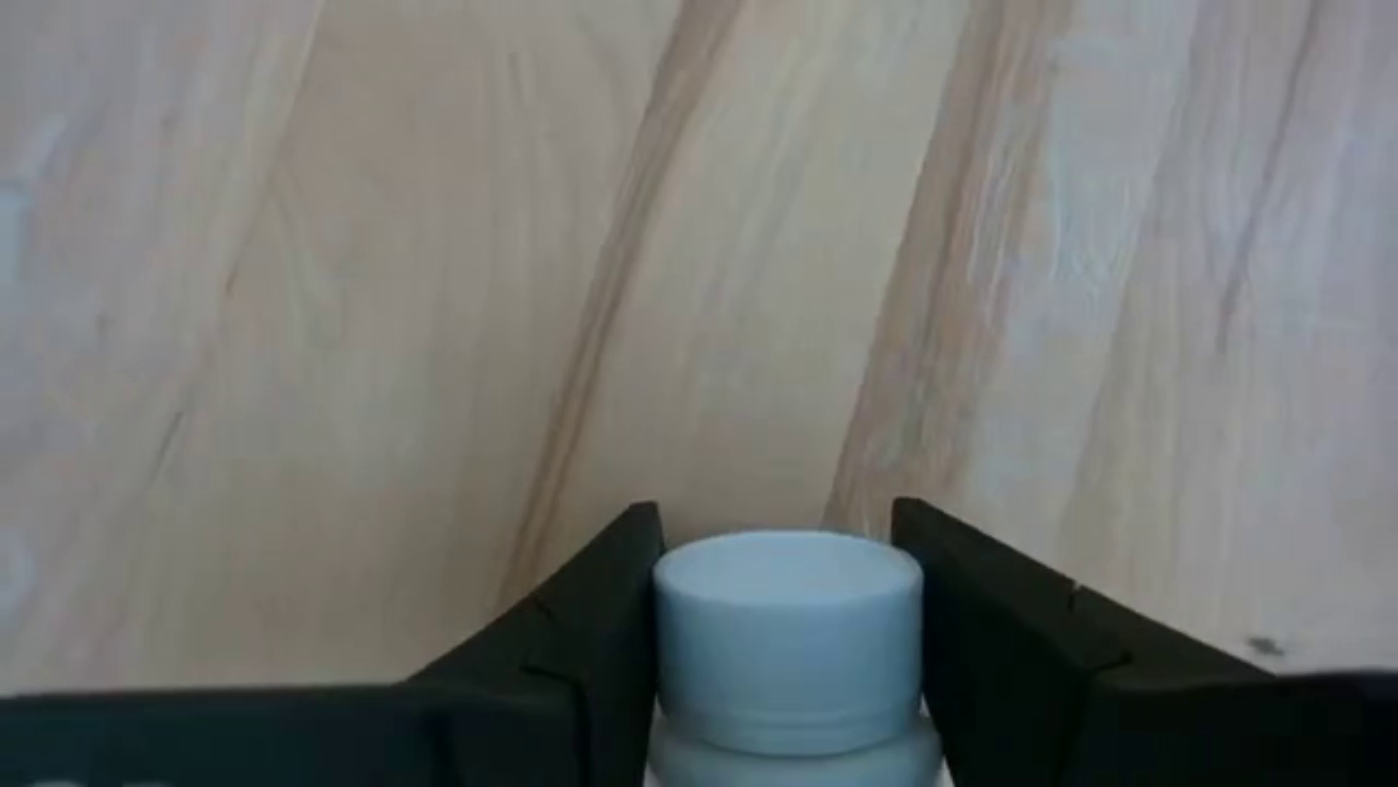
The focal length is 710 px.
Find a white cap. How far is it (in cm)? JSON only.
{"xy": [789, 604], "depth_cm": 7.5}
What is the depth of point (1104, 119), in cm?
12.1
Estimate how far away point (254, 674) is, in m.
0.09
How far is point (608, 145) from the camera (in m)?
0.10
